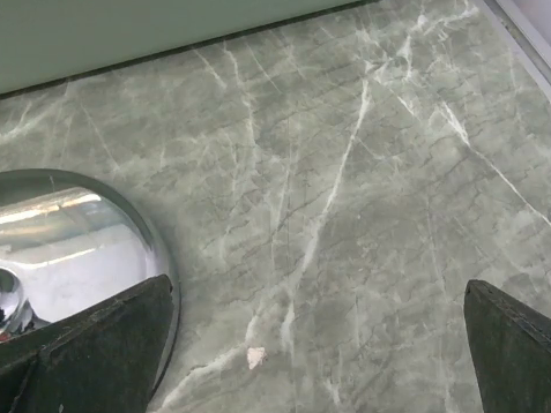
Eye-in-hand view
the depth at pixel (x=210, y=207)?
25.5 centimetres
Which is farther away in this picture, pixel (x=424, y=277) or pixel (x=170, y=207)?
pixel (x=170, y=207)
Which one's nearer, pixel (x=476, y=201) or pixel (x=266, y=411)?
pixel (x=266, y=411)
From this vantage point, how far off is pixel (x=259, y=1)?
29.3 centimetres
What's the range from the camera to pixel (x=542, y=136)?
25.6 centimetres
